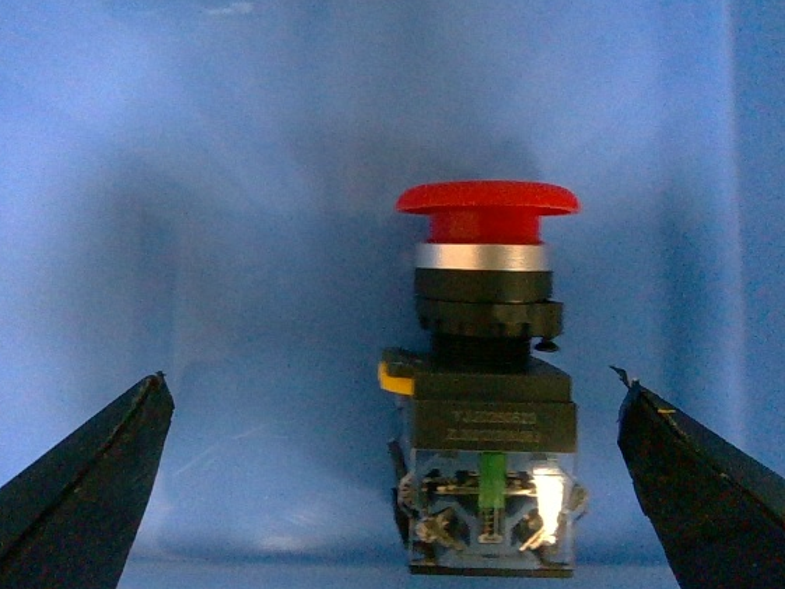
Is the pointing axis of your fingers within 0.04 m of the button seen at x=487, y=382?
Yes.
